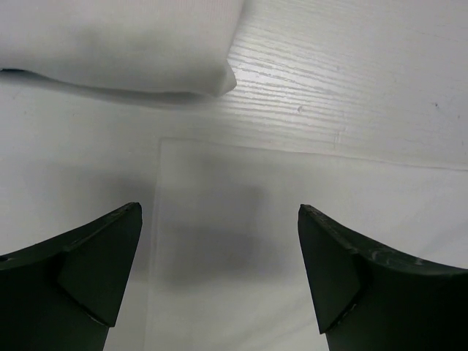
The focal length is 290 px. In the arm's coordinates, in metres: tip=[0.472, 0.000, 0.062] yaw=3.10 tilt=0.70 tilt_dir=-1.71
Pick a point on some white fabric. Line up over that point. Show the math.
White fabric: at (142, 45)
Where the gripper would land: (215, 189)
Error right in the picture ≈ -0.029 m
Error up in the picture ≈ 0.073 m
Picture right, in the arm's axes = (cos(yaw), sin(yaw)) = (cos(3.10), sin(3.10)) = (-0.999, 0.042)
Picture up, in the arm's axes = (-sin(yaw), cos(yaw)) = (-0.042, -0.999)
Move = error right × picture right + error up × picture up = -0.029 × (-0.999, 0.042) + 0.073 × (-0.042, -0.999) = (0.026, -0.074) m
New position = tip + move = (0.472, 0.000) + (0.026, -0.074) = (0.498, -0.074) m
Length of the move = √(0.026² + (-0.074)²) = 0.078 m
Lined up to begin with (within 0.02 m)? 0.078 ≥ 0.02, so no
